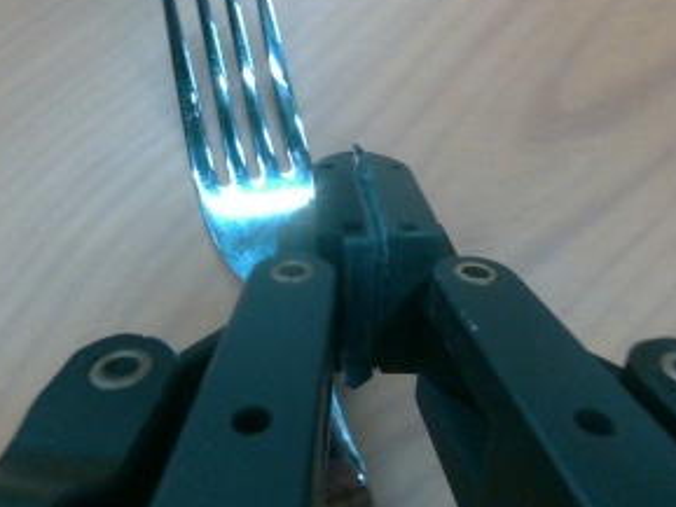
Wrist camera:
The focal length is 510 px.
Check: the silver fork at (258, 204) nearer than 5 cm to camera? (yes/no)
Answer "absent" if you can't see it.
no
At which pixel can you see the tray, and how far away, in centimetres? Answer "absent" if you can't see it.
absent
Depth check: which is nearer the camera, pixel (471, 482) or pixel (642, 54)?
pixel (471, 482)
